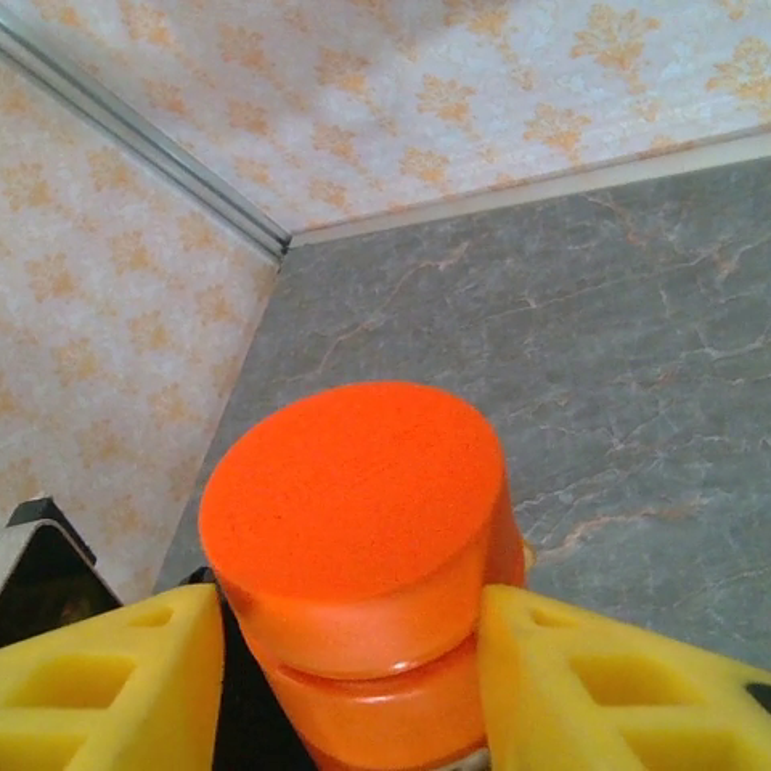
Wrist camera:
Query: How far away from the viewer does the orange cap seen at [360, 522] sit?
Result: 89 millimetres.
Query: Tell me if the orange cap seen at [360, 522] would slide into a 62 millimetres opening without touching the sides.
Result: yes
